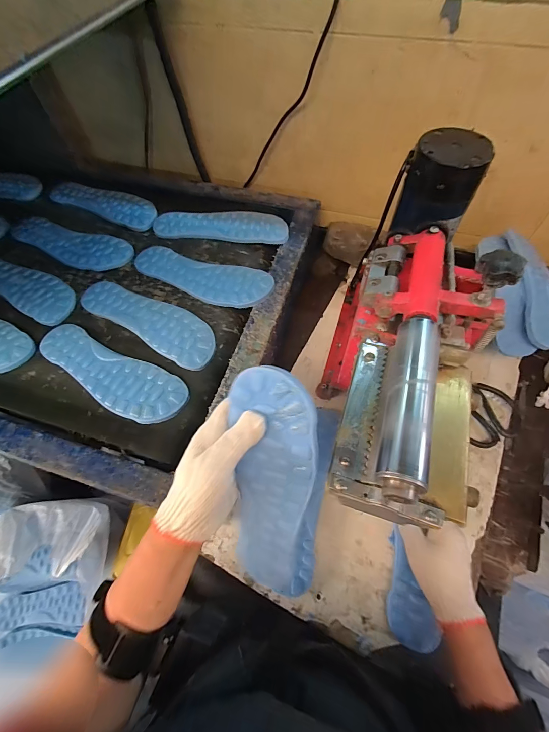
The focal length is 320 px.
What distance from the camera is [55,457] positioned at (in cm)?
40.9

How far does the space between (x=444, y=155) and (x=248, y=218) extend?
330mm

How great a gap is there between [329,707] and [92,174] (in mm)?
973

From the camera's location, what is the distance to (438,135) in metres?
0.40

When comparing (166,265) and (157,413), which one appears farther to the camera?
(166,265)

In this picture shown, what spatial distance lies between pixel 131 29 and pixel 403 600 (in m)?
0.90

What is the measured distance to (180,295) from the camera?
1.776ft

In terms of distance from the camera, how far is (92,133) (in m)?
0.67

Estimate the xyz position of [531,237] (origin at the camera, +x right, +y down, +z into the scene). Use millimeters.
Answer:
(454, -227, 575)

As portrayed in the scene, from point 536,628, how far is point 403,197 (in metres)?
0.67

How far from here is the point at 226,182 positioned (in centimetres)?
67.6

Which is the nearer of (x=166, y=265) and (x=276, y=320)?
(x=276, y=320)

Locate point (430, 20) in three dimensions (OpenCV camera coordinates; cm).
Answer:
(19.5, -43.1, 40.5)

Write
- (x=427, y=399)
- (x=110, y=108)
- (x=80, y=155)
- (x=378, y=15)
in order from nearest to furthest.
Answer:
(x=427, y=399)
(x=378, y=15)
(x=110, y=108)
(x=80, y=155)

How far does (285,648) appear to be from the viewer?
34.2 cm

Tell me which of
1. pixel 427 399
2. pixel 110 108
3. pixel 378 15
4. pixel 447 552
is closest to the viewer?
pixel 427 399

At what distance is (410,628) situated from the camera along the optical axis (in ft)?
1.30

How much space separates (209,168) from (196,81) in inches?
5.48

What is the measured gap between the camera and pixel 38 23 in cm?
29.9

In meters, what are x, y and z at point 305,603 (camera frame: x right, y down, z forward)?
(0.040, 0.305, 0.417)

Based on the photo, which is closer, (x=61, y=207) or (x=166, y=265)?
(x=166, y=265)

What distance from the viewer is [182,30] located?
487mm

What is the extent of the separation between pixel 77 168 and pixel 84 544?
0.80m
